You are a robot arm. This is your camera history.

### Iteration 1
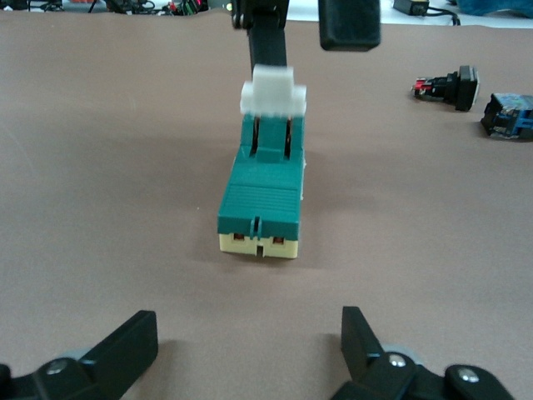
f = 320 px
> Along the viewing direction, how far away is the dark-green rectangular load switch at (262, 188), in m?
0.185 m.
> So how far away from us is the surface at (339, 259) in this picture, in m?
0.185 m.
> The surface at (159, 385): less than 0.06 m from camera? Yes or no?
No.
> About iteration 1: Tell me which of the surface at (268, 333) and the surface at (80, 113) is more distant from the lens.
The surface at (80, 113).
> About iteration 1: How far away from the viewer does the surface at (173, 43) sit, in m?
0.516 m.

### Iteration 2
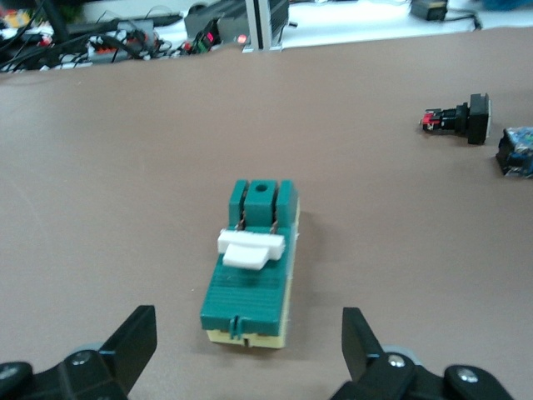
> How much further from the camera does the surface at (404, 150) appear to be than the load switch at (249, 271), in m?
0.135 m.
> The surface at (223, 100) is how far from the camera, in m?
0.482 m.
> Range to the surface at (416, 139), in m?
0.341 m.
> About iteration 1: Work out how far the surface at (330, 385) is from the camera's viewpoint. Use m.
0.132 m.
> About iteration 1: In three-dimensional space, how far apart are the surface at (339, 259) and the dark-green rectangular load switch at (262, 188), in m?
0.059 m.
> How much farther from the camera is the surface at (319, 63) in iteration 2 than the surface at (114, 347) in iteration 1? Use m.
0.455 m.
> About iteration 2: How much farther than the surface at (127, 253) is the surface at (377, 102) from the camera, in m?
0.168 m.
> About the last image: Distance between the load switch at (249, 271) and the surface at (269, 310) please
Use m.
0.028 m.
